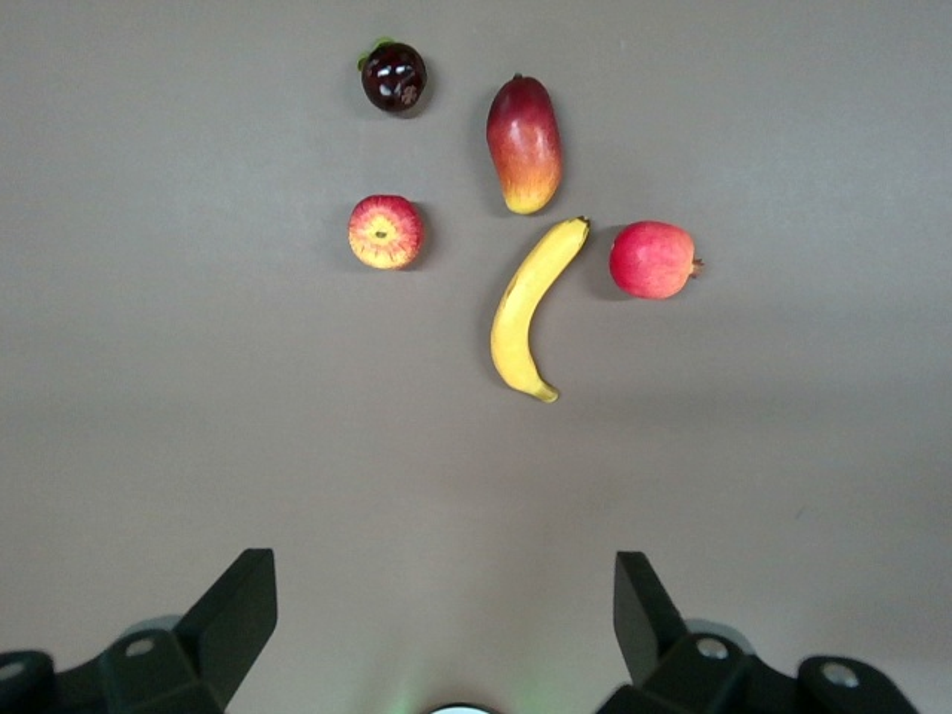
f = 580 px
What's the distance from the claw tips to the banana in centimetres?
44.4 cm
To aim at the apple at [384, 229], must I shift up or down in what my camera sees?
up
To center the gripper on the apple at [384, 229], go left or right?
left
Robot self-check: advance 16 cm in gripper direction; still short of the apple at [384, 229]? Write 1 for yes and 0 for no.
1
